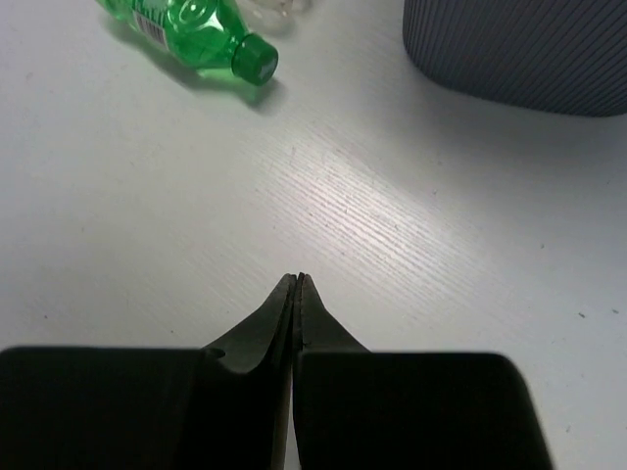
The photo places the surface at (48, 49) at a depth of 32.0 centimetres.
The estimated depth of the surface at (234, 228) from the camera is 28.2 centimetres.
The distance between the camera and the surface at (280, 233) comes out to 27.9 centimetres.
